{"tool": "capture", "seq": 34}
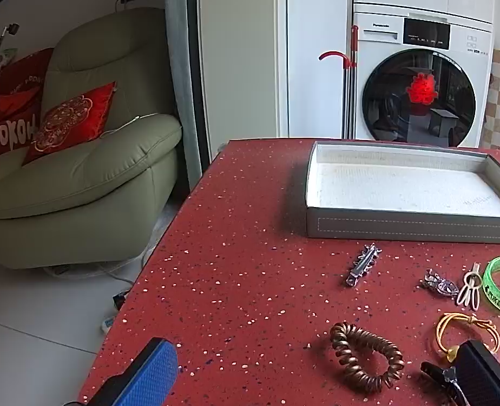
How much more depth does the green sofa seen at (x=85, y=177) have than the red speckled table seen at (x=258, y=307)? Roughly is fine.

27 inches

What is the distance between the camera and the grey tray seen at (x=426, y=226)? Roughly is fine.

12 inches

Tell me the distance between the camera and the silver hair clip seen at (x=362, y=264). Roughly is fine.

11 inches

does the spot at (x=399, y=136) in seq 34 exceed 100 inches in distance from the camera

No

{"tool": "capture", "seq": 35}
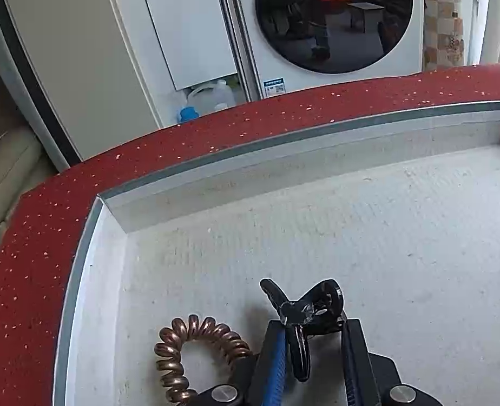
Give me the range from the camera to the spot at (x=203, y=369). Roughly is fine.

5 inches

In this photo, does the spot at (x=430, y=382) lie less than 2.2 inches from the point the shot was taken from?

No

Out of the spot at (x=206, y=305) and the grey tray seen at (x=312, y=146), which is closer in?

The spot at (x=206, y=305)

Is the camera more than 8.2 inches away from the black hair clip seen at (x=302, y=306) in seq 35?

No

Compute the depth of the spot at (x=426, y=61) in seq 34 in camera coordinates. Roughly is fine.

44 inches

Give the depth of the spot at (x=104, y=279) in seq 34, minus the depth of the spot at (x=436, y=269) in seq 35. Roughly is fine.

41 inches

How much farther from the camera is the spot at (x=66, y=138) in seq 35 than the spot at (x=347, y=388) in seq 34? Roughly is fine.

25 inches

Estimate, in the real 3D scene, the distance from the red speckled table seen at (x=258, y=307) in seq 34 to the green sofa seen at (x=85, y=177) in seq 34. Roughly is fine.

34 inches

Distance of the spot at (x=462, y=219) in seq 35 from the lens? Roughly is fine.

6 inches

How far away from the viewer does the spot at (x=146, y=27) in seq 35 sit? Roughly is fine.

35 inches

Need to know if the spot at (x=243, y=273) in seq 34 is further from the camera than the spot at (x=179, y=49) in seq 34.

No

